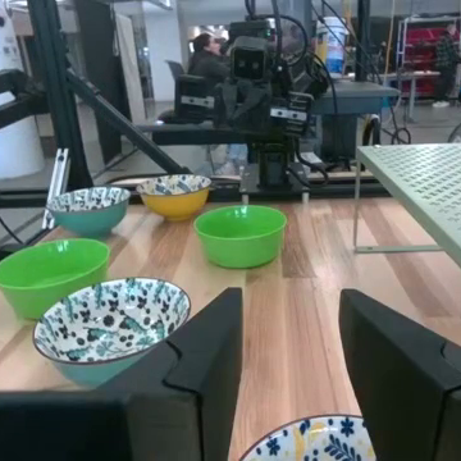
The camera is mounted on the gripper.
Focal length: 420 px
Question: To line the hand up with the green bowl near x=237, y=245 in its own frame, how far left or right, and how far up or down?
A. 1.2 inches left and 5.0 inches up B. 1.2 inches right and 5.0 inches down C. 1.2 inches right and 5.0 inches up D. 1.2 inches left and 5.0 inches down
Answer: D. 1.2 inches left and 5.0 inches down

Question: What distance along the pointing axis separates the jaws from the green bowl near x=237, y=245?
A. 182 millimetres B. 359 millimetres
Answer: B. 359 millimetres

